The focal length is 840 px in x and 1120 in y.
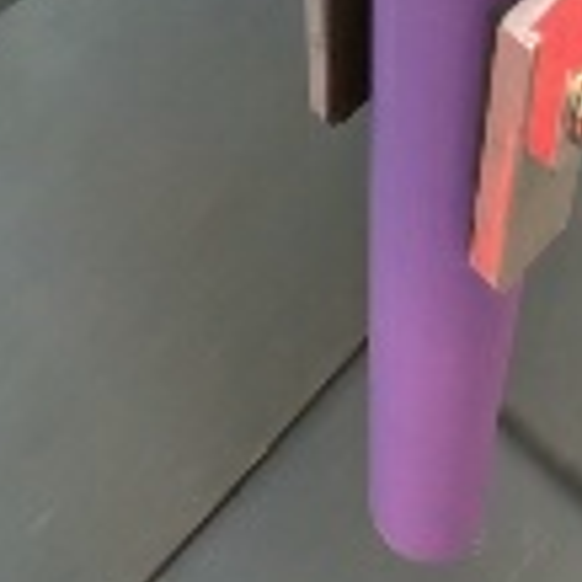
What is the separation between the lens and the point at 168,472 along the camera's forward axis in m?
0.430

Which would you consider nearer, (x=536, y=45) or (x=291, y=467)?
(x=536, y=45)

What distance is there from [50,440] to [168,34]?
0.162 metres

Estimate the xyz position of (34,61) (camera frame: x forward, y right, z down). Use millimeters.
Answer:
(409, -119, -81)

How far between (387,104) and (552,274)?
306mm

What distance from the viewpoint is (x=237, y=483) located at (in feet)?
1.466

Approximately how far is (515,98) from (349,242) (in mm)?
356

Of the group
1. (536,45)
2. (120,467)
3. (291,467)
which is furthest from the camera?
(291,467)

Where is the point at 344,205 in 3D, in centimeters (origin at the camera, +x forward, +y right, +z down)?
(47.8, 3.1, -3.6)

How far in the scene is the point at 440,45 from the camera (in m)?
0.134

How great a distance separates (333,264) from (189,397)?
0.100m

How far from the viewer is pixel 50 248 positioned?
0.409 m

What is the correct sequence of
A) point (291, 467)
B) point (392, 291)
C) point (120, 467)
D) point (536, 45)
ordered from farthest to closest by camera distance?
point (291, 467), point (120, 467), point (392, 291), point (536, 45)

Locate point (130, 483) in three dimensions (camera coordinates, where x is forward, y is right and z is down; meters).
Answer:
(0.422, -0.078, 0.071)

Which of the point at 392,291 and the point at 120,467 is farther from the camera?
the point at 120,467

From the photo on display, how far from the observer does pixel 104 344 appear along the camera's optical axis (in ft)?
1.372

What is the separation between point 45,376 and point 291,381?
12.8 centimetres

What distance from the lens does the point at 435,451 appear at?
20.3cm

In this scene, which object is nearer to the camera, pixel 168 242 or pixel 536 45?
pixel 536 45

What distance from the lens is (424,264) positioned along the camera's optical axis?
0.172 m

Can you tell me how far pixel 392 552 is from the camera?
42.2 cm

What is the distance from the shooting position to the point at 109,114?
42.2cm

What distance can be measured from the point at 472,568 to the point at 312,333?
5.09 inches
